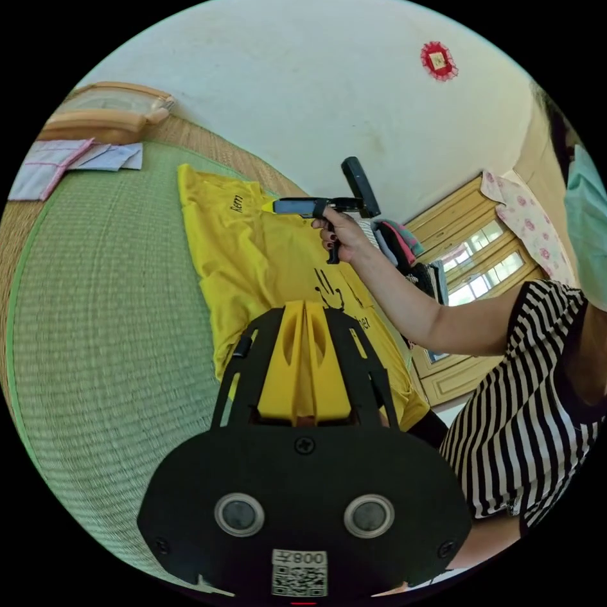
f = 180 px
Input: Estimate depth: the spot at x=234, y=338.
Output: 0.174 m.
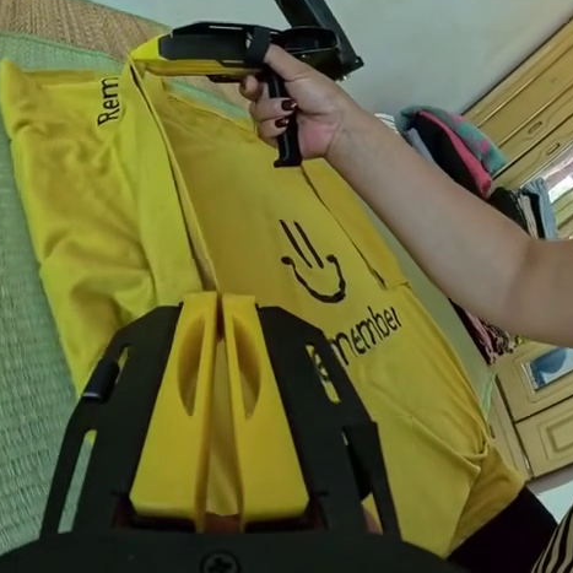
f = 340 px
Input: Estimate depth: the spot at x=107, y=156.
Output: 0.266 m.
